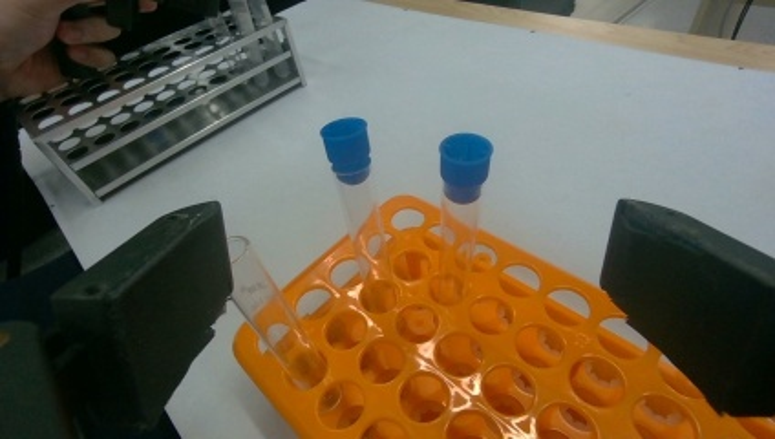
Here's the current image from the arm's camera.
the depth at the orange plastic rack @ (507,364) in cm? 15.4 centimeters.
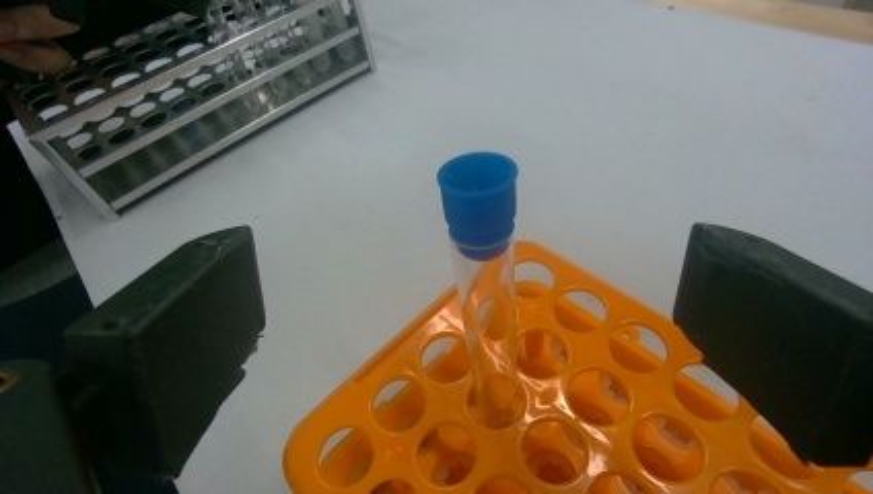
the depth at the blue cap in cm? 9.3 centimeters.
